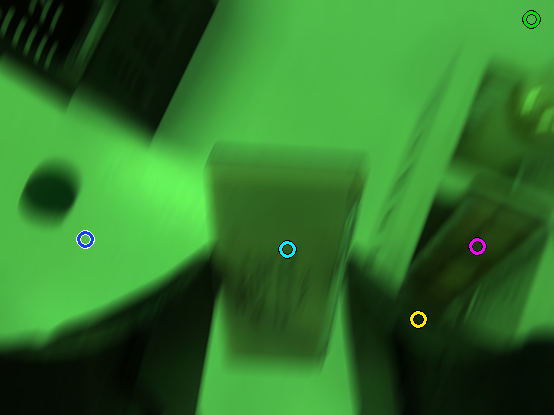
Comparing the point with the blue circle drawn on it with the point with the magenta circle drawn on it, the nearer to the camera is the point with the magenta circle drawn on it.
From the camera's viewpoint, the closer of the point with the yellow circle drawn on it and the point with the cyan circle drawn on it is the point with the yellow circle drawn on it.
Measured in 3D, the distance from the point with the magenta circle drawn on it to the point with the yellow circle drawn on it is 18.9 centimetres.
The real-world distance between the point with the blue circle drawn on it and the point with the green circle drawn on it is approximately 49.4 centimetres.
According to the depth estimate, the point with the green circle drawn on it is 38.8 centimetres from the camera.
